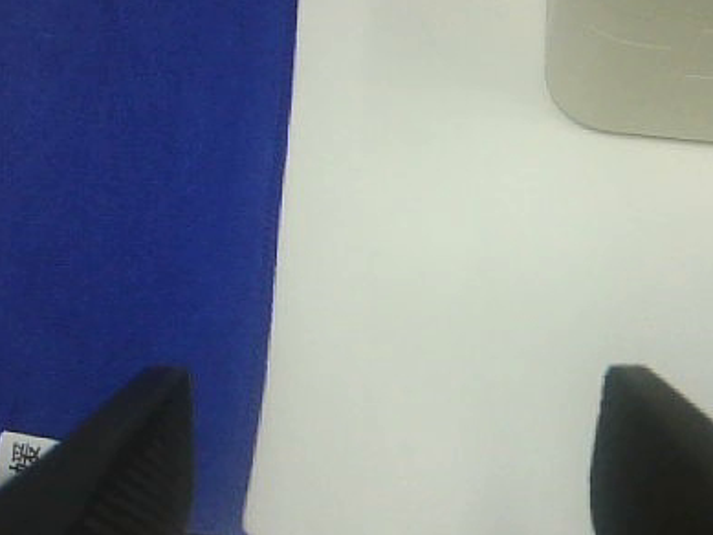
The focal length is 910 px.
Where along the depth axis is the spot at pixel (321,480), counting from the camera (cm)? Tell me briefly.
=> About 33 cm.
How far is the spot at pixel (160,204) from where the picture was taken (cm)? Tell me briefly.
=> The camera is 38 cm from the spot at pixel (160,204).
Estimate how far from the lens the spot at pixel (41,308) is. (in cm) Tell me briefly.
=> The spot at pixel (41,308) sits about 36 cm away.
